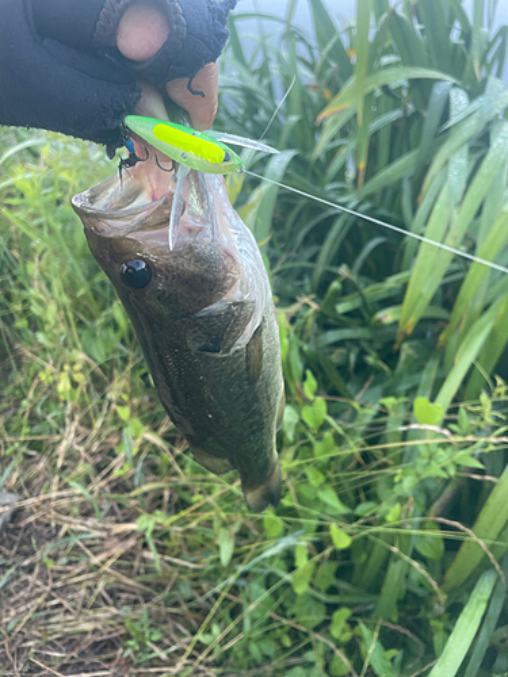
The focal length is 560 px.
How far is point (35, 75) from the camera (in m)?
0.319
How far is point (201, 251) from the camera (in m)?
0.383
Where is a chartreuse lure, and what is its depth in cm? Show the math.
Position in the image: (193, 145)
Edges: (125, 123), (277, 152)
Span in the image = √((277 − 125)² + (152 − 123)²) = 155 px
True span ≈ 8.0 cm
Depth = focal length × true span / span in the image = 560 × 8.0 / 155 = 28.9 cm
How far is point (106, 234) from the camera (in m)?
0.370
